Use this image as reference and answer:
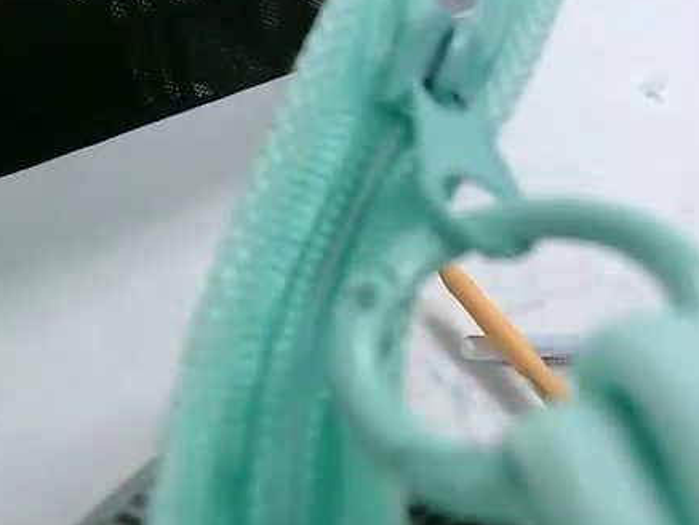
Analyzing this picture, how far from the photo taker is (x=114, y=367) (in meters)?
0.32

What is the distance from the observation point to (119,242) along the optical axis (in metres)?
0.37

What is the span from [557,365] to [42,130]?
0.40 metres

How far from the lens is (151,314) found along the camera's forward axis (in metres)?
0.34

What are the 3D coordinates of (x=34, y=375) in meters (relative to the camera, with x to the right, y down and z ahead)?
(-0.139, 0.050, 0.320)

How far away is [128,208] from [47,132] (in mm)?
177

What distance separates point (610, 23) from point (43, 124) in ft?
1.29

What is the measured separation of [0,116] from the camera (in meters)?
0.50

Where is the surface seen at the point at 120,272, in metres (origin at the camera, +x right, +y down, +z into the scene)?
(-0.113, 0.005, 0.356)

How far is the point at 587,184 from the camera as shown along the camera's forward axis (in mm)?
369

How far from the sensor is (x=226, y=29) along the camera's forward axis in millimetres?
536

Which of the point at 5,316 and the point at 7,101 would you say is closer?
the point at 5,316

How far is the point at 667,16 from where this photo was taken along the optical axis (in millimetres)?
467

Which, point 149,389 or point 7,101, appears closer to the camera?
point 149,389

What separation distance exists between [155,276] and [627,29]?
1.089 feet

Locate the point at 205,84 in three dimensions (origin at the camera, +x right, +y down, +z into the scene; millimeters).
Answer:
(-111, -138, 557)

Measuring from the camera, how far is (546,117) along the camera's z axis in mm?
409

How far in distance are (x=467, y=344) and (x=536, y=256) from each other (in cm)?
6.3

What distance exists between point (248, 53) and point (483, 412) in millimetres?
372

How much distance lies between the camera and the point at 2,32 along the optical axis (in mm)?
461
